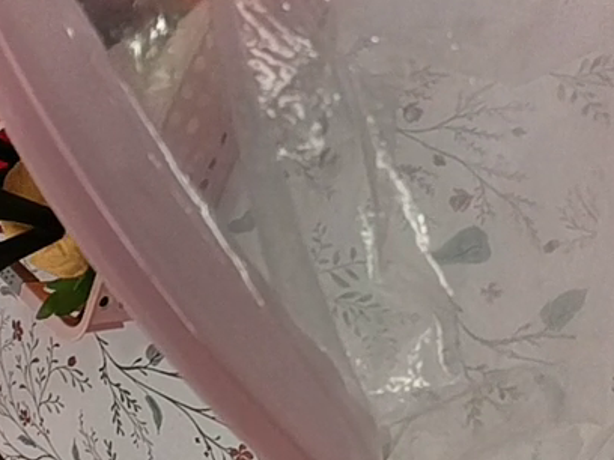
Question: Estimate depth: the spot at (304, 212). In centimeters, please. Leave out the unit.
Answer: 28.0

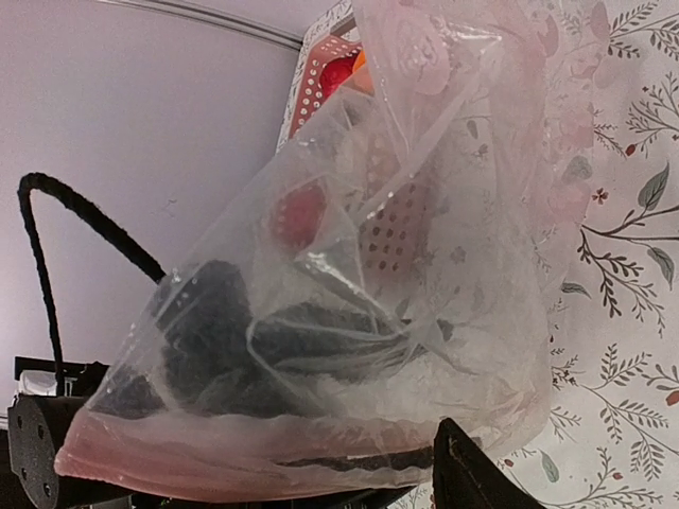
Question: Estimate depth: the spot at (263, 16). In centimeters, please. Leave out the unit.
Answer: 69.1

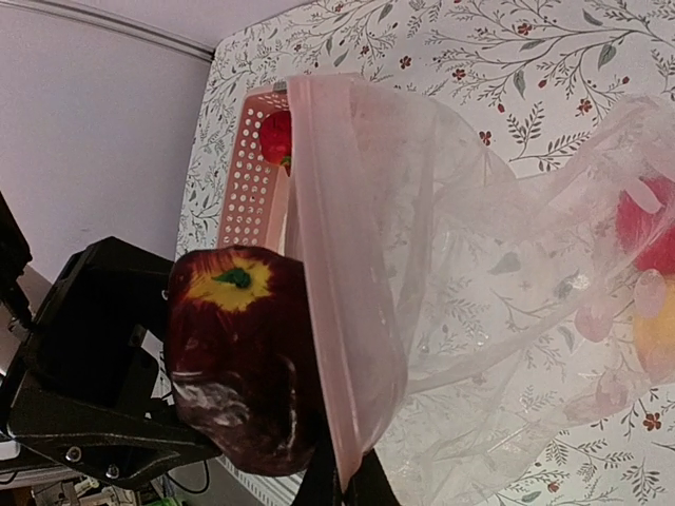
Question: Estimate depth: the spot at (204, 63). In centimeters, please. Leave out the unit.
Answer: 73.6

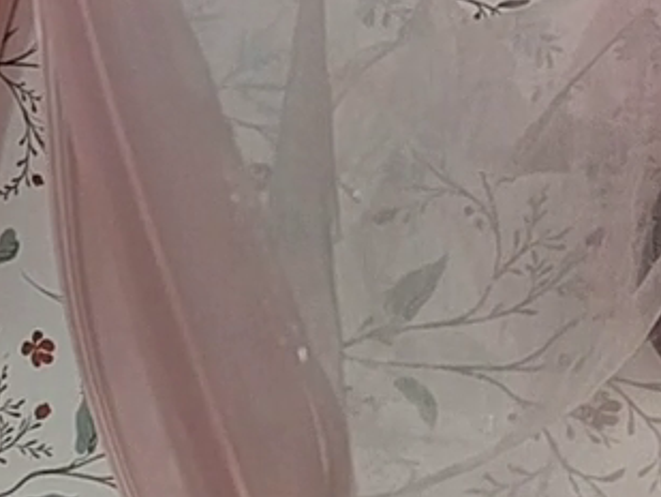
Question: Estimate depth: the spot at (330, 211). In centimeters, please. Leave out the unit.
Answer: 28.5

